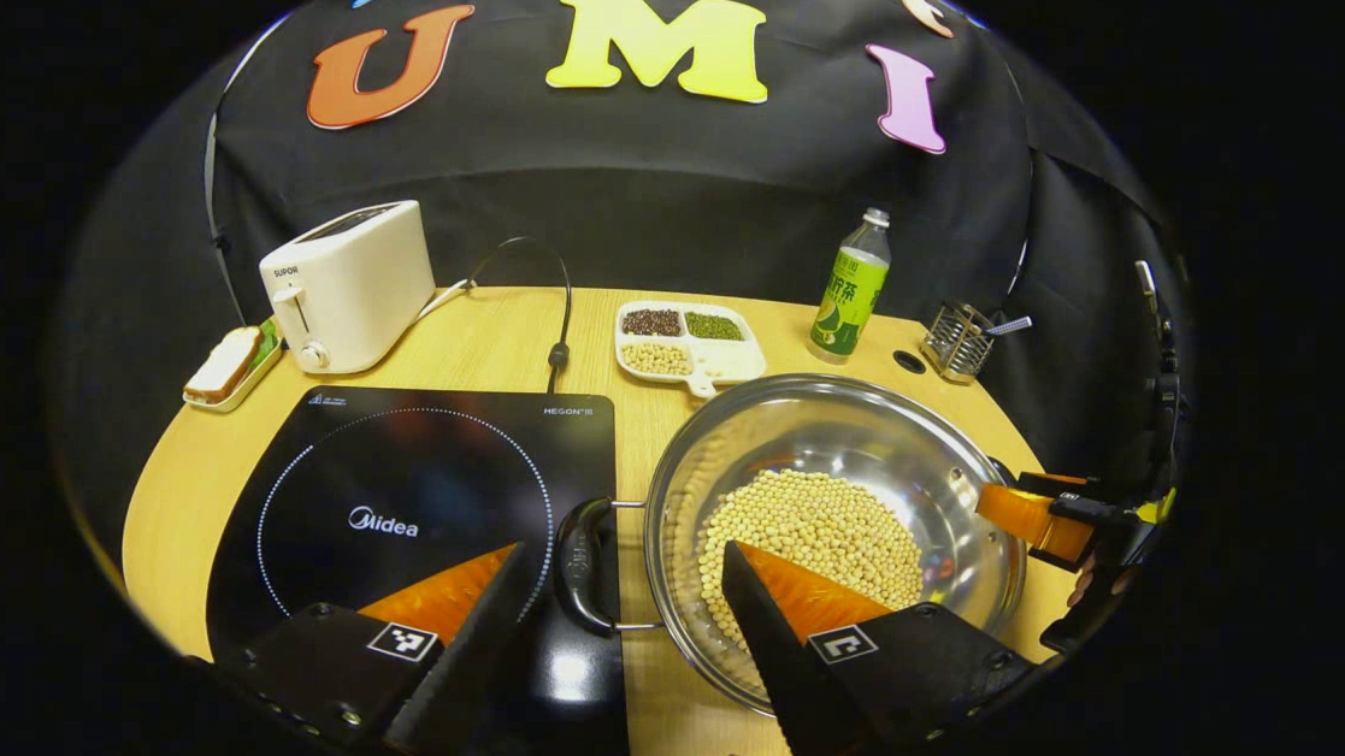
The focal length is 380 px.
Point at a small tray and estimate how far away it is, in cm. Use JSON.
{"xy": [724, 358], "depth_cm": 36.8}
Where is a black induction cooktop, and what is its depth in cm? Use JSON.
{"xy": [408, 478], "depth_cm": 19.2}
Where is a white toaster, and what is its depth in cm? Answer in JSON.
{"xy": [349, 273], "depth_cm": 26.2}
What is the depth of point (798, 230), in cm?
54.4
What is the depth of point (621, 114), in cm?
40.2
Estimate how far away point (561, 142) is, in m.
0.426
